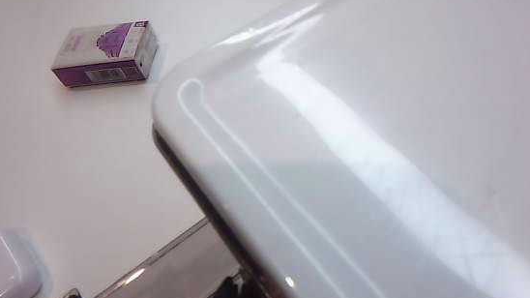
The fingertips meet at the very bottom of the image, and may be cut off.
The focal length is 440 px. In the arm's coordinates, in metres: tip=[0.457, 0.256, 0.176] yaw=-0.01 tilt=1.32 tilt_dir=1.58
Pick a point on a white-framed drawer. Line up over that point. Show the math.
White-framed drawer: at (402, 116)
Spot straight below the gripper: (241, 296)
Error right in the picture ≈ 0.040 m
Error up in the picture ≈ 0.034 m
Picture right, in the arm's axes = (cos(yaw), sin(yaw)) = (cos(-0.01), sin(-0.01)) = (1.000, -0.010)
Picture up, in the arm's axes = (-sin(yaw), cos(yaw)) = (0.010, 1.000)
Move = error right × picture right + error up × picture up = 0.040 × (1.000, -0.010) + 0.034 × (0.010, 1.000) = (0.040, 0.034) m
Target = tip + move = (0.457, 0.256) + (0.040, 0.034) = (0.497, 0.290) m
Length of the move = √(0.040² + 0.034²) = 0.052 m
Lined up before moving (within 0.02 m)? 0.052 ≥ 0.02, so no
